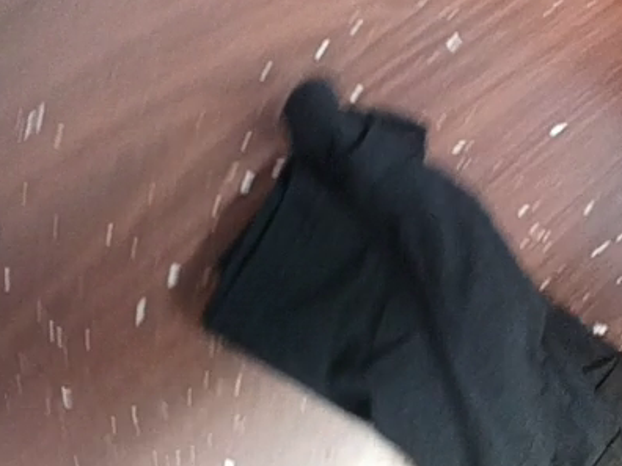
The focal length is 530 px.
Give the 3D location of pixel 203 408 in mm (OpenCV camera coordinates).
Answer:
(-42, 67, 192)

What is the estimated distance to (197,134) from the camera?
0.210 meters

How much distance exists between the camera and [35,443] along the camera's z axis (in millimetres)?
176

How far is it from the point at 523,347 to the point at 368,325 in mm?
61

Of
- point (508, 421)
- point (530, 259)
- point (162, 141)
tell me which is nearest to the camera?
point (508, 421)

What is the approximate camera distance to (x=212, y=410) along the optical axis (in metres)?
0.192

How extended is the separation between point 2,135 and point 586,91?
0.287m

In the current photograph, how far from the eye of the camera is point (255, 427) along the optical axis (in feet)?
0.638

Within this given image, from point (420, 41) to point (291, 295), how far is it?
0.137 meters

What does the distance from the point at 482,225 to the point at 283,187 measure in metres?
0.078

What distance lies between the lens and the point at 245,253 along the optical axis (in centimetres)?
20.0

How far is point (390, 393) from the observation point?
187 millimetres

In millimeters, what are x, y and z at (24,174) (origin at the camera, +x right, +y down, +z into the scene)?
(-116, -26, 194)

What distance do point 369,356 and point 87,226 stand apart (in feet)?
0.394

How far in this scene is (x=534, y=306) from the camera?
19.6 cm

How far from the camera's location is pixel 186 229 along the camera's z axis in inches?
7.99

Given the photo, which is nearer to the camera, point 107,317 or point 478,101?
point 107,317

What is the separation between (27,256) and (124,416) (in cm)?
7.4

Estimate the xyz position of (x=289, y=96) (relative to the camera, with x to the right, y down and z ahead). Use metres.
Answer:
(-0.009, -0.058, 0.221)

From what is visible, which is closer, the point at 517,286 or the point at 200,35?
the point at 517,286

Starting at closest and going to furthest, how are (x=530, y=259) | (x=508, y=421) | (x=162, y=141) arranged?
(x=508, y=421)
(x=162, y=141)
(x=530, y=259)

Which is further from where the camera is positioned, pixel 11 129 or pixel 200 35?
pixel 200 35

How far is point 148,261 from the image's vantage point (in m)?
0.198
